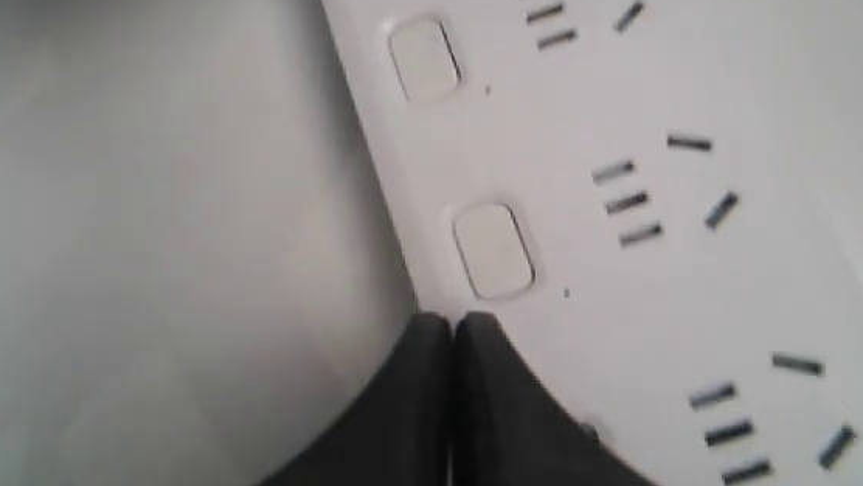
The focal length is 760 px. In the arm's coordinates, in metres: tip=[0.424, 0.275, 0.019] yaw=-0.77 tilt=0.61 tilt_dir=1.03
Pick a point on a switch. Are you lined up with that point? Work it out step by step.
Switch: pixel (486, 233)
Going straight down, the gripper lands at: (475, 402)
Error right in the picture ≈ 0.004 m
Error up in the picture ≈ 0.030 m
Picture right, in the arm's axes = (cos(yaw), sin(yaw)) = (cos(-0.77), sin(-0.77)) = (0.718, -0.696)
Picture up, in the arm's axes = (-sin(yaw), cos(yaw)) = (0.696, 0.718)
Move = error right * picture right + error up * picture up = 0.004 * (0.718, -0.696) + 0.030 * (0.696, 0.718) = (0.024, 0.019) m
New position = tip + move = (0.424, 0.275) + (0.024, 0.019) = (0.448, 0.294) m
Length of the move = sqrt(0.024^2 + 0.019^2) = 0.031 m
Lined up (within 0.02 m)? 0.031 >= 0.02, so no
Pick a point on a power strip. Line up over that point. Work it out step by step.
Power strip: pixel (593, 187)
Going straight down, the gripper lands at: (475, 402)
Error right in the picture ≈ 0.023 m
Error up in the picture ≈ 0.039 m
Picture right, in the arm's axes = (cos(yaw), sin(yaw)) = (cos(-0.77), sin(-0.77)) = (0.718, -0.696)
Picture up, in the arm's axes = (-sin(yaw), cos(yaw)) = (0.696, 0.718)
Move = error right * picture right + error up * picture up = 0.023 * (0.718, -0.696) + 0.039 * (0.696, 0.718) = (0.044, 0.012) m
New position = tip + move = (0.424, 0.275) + (0.044, 0.012) = (0.468, 0.287) m
Length of the move = sqrt(0.044^2 + 0.012^2) = 0.046 m
Lined up before moving (within 0.02 m)? 0.046 >= 0.02, so no
